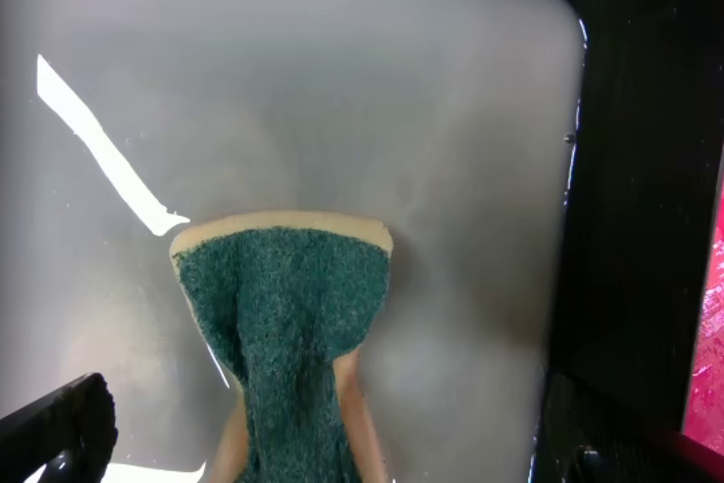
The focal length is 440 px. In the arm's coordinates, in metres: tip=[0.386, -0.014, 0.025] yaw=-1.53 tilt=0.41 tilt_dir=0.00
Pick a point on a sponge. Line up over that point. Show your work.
Sponge: pixel (283, 270)
Going straight down, the gripper lands at: (326, 380)
Gap right in the image ~ -0.010 m
Gap up in the image ~ 0.026 m
Image right, in the arm's axes = (cos(yaw), sin(yaw)) = (cos(-1.53), sin(-1.53)) = (0.041, -0.999)
Image up, in the arm's axes = (-sin(yaw), cos(yaw)) = (0.999, 0.041)
Move = gap right * image right + gap up * image up = -0.010 * (0.041, -0.999) + 0.026 * (0.999, 0.041) = (0.026, 0.011) m
Goal = tip + move = (0.386, -0.014) + (0.026, 0.011) = (0.412, -0.003) m
Distance to move = sqrt(0.026**2 + 0.011**2) = 0.028 m
Lined up to begin with (within 0.02 m)? 0.028 >= 0.02, so no
